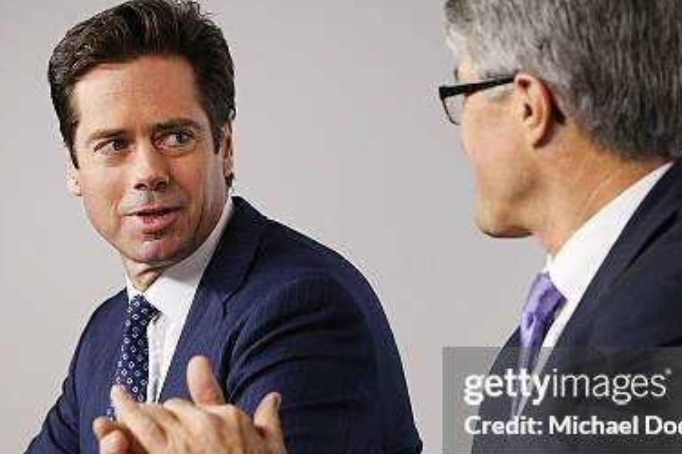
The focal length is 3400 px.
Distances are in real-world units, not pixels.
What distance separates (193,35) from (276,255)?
0.49 meters

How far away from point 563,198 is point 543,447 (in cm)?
50

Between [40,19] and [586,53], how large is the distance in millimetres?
8100

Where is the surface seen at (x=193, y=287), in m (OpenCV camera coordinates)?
(-0.26, 0.11, 5.87)

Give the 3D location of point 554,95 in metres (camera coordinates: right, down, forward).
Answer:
(0.25, -0.15, 3.97)

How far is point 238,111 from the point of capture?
38.8ft

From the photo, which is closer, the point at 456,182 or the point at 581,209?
the point at 581,209

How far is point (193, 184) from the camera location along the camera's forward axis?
5.88 metres

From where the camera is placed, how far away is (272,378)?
527cm

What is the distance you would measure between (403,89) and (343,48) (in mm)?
254

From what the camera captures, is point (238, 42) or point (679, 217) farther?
point (238, 42)

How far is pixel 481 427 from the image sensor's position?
13.6 ft

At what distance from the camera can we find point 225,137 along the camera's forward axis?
20.5 ft

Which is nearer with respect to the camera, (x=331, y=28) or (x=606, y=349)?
(x=606, y=349)

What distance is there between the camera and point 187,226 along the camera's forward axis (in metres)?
5.86

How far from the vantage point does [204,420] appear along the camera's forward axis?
3.81 m

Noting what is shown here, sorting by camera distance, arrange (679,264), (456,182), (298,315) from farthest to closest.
(456,182), (298,315), (679,264)

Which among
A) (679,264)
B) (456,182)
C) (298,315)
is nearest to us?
(679,264)

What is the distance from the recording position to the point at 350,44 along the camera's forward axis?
11.8m

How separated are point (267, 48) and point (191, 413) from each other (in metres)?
8.05

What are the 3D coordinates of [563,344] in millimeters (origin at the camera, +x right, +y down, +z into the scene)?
(244, 128, 3729)

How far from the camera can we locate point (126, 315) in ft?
19.9

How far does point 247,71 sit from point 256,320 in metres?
6.50
